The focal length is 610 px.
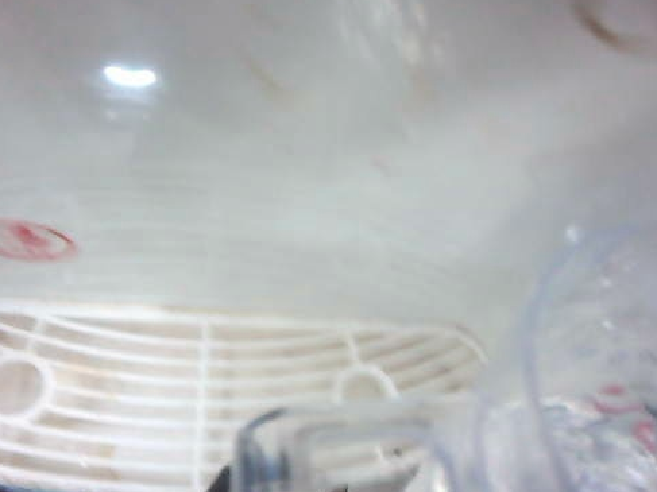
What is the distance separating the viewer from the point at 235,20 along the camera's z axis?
3.71 inches

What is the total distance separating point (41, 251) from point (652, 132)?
0.506ft

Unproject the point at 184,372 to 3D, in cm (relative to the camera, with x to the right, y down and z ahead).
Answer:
(-5.0, 4.4, 21.2)

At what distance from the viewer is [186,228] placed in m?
0.159

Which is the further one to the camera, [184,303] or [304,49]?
[184,303]

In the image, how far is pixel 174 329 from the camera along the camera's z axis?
21.6 centimetres

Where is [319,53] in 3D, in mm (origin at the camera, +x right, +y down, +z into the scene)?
(-2, -32, 101)

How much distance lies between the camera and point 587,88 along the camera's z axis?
0.111 metres

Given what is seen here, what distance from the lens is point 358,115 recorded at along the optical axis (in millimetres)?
116

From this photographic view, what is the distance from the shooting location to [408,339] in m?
0.238

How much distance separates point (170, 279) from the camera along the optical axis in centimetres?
19.2

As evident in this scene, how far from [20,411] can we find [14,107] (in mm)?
120

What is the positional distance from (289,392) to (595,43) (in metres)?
0.157

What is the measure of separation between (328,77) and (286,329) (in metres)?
0.136

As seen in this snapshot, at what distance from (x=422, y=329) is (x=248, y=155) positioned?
13.5cm

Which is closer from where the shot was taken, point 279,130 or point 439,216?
point 279,130

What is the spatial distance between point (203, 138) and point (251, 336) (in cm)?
11.4

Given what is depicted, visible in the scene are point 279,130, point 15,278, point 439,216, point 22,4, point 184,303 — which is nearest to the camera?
point 22,4

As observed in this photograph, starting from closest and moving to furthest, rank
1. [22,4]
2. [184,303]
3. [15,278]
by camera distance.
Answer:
[22,4] → [15,278] → [184,303]

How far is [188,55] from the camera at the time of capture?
0.101 meters

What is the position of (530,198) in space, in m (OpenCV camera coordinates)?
(0.048, -0.011, 0.149)

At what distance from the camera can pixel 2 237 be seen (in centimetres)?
16.2
